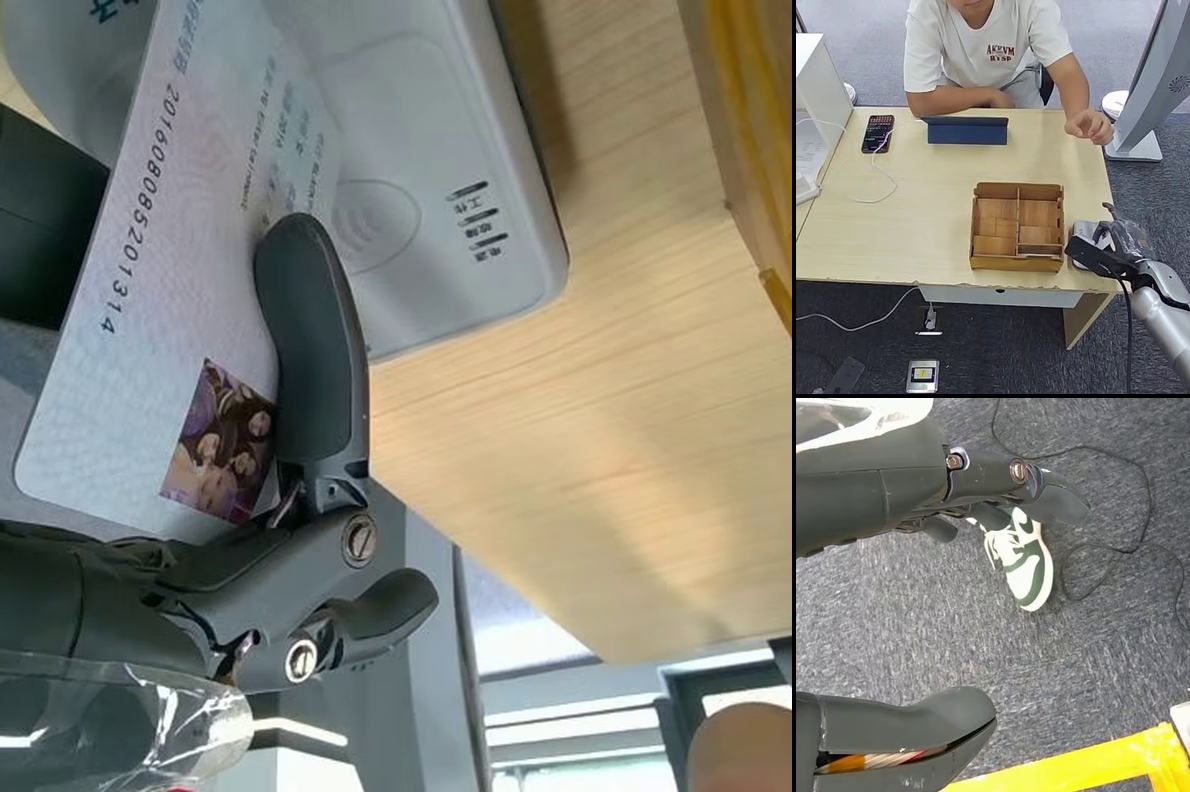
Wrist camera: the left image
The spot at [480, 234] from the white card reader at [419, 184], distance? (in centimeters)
2 cm

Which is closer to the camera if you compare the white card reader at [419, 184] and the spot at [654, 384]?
the white card reader at [419, 184]

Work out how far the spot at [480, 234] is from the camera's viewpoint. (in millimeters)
173 mm

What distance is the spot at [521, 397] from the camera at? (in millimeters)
278 mm

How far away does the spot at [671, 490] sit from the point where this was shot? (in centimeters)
35 cm

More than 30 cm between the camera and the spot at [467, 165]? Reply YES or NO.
NO

